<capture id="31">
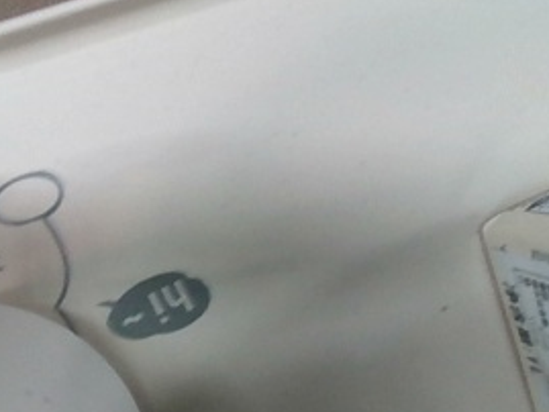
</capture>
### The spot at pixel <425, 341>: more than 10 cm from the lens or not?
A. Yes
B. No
A. Yes

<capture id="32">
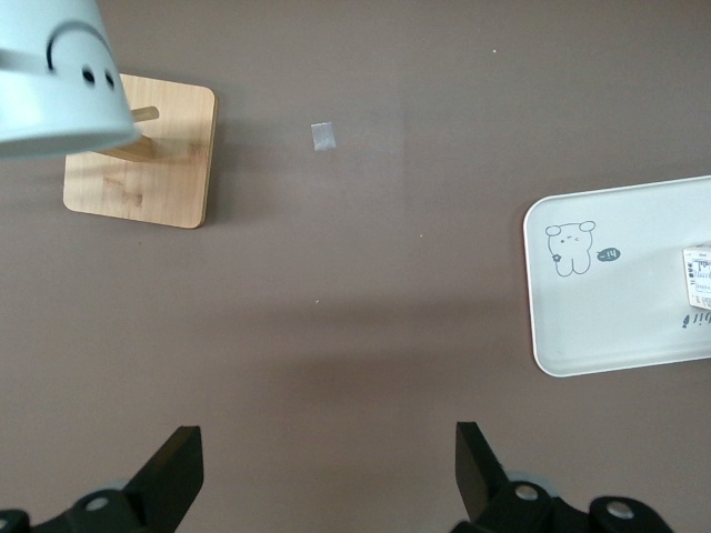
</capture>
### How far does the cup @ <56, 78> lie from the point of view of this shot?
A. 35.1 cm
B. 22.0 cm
B. 22.0 cm

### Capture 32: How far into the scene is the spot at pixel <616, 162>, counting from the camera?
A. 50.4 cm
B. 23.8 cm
A. 50.4 cm

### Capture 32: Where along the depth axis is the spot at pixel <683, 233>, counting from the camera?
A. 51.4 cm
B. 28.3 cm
A. 51.4 cm

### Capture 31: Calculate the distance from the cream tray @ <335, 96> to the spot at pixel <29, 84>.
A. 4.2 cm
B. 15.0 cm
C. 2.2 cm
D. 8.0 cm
D. 8.0 cm

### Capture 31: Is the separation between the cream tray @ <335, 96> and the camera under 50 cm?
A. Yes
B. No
A. Yes

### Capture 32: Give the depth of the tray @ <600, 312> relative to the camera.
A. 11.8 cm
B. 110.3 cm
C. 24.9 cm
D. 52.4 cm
D. 52.4 cm

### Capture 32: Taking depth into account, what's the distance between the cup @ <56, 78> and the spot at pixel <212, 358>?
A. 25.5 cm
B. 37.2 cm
B. 37.2 cm

